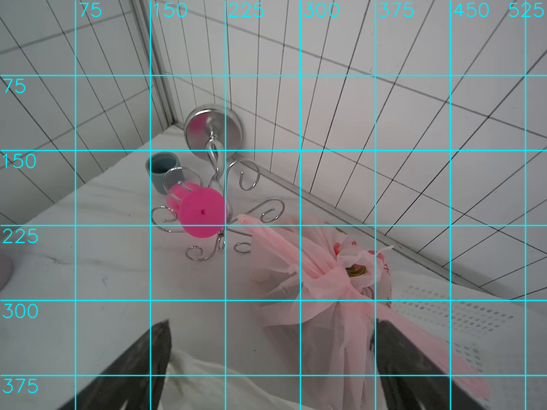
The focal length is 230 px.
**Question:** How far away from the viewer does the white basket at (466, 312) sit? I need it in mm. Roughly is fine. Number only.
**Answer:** 395

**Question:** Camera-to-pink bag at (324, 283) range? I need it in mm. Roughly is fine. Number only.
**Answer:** 276

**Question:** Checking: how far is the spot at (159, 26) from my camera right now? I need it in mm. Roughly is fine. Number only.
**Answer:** 570

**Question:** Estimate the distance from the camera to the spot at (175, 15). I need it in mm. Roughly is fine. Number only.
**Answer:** 522

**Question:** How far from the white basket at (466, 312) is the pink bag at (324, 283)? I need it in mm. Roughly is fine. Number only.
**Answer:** 303

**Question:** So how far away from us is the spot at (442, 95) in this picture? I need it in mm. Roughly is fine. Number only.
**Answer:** 344

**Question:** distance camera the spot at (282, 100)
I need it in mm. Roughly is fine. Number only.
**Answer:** 504

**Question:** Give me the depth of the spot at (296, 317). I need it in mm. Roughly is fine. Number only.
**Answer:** 301

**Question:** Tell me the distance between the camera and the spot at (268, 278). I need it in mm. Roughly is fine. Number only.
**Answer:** 392

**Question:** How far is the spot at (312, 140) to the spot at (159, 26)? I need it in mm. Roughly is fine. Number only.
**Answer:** 472

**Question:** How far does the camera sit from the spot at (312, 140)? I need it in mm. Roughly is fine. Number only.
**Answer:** 523

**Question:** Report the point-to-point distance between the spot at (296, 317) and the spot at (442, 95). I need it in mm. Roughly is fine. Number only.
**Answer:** 367

